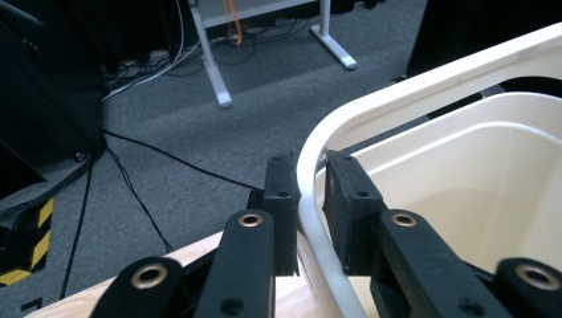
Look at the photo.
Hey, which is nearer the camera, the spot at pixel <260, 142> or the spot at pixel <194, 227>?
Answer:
The spot at pixel <194, 227>.
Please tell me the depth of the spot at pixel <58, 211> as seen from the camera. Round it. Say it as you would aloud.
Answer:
One hundred twenty centimetres.
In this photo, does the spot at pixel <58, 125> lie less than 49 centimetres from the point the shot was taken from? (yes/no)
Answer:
No.
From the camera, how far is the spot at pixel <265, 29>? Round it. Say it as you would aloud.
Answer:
One hundred ninety-five centimetres.
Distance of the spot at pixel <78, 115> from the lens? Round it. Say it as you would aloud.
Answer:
One hundred twenty-three centimetres.
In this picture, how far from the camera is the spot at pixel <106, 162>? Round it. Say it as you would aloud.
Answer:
One hundred thirty-four centimetres.
